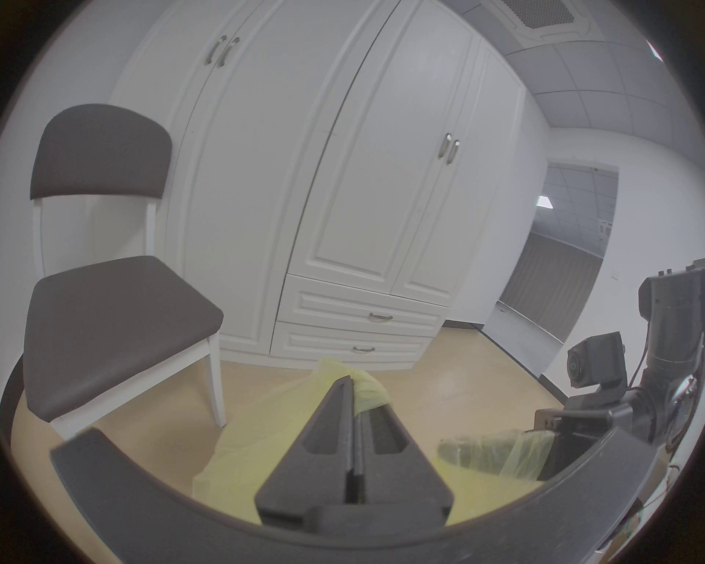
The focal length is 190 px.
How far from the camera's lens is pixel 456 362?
128.8 cm

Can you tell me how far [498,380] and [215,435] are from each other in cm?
180.7

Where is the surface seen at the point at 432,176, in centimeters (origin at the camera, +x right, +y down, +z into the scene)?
(28.3, -37.8, 58.9)

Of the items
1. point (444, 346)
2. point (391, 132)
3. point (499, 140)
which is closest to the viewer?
point (391, 132)

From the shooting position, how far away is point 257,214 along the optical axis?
488mm

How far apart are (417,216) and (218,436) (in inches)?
38.35

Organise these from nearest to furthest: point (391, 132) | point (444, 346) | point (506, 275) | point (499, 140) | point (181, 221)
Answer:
1. point (181, 221)
2. point (391, 132)
3. point (499, 140)
4. point (444, 346)
5. point (506, 275)

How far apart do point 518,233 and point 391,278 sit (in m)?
2.076

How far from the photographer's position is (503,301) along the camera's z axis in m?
5.550

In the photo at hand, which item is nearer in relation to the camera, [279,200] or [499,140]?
[279,200]

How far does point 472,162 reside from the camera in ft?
1.987

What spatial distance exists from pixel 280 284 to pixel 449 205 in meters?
0.682

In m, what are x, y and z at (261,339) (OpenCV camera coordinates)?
(-0.342, 0.215, 0.662)

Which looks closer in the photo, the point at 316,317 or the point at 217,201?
the point at 217,201

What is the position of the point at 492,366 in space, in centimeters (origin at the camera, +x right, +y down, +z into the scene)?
(125.5, 74.6, 137.7)

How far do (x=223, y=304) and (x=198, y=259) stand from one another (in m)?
0.169

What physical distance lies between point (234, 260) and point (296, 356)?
45.1 centimetres

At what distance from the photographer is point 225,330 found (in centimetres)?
60.2

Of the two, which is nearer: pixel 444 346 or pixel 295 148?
pixel 295 148

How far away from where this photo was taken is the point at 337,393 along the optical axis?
7.6 centimetres

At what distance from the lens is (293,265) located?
583 mm

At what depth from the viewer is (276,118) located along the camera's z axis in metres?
0.390

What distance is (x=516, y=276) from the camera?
17.146ft
